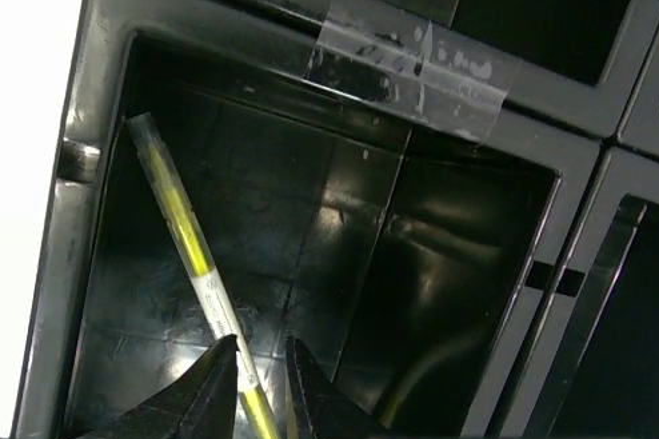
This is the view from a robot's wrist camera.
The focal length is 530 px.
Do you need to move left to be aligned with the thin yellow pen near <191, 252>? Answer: yes
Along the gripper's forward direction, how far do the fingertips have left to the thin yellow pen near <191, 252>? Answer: 3.8 cm
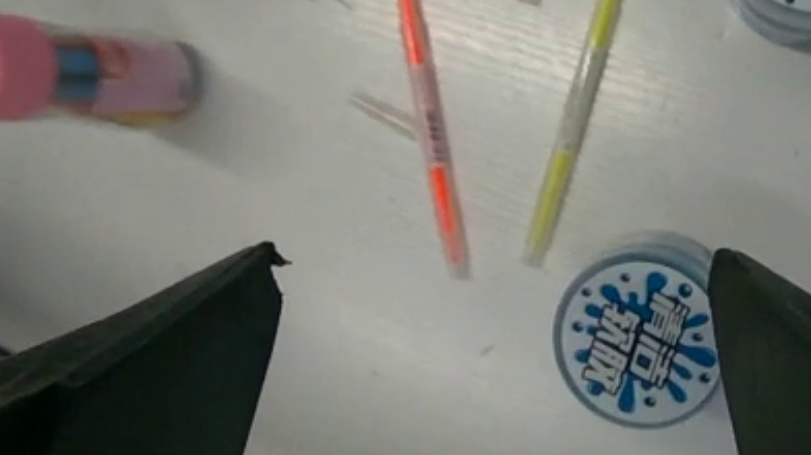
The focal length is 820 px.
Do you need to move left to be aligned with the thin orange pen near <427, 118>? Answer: yes
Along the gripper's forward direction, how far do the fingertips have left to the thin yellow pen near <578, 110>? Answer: 16.9 cm
